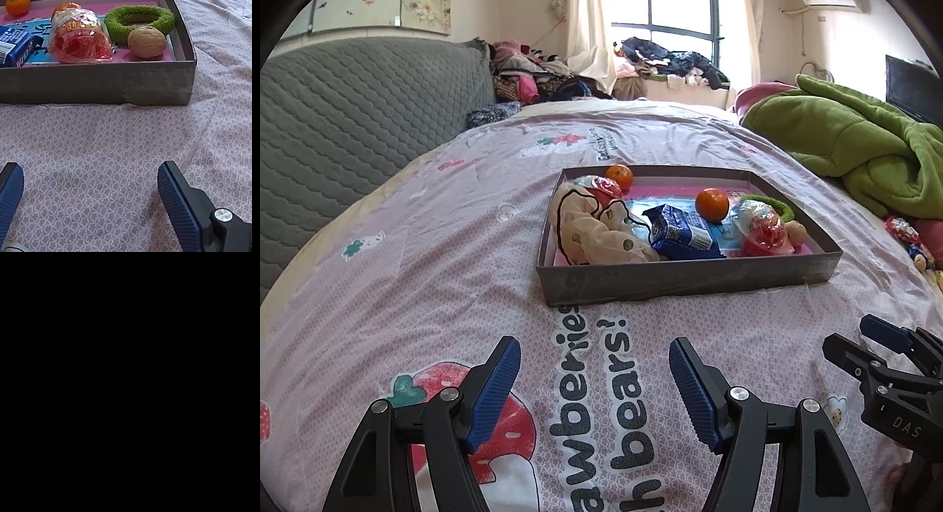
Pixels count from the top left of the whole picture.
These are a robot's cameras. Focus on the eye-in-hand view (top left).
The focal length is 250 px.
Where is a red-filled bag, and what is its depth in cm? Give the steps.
Location: (80, 38)
Edge pixels: (49, 35), (108, 35)
Apparent size = 108 - 49 = 59 px
Actual size: about 4.9 cm
Distance from the camera = focal length * actual size / apparent size = 250 * 4.9 / 59 = 20.8 cm
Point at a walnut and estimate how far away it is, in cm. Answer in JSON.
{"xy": [147, 42], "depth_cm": 20.4}
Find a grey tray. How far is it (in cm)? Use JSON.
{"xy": [46, 84], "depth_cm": 18.5}
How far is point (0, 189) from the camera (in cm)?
9.1
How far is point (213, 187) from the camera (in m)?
0.121
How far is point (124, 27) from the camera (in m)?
0.236
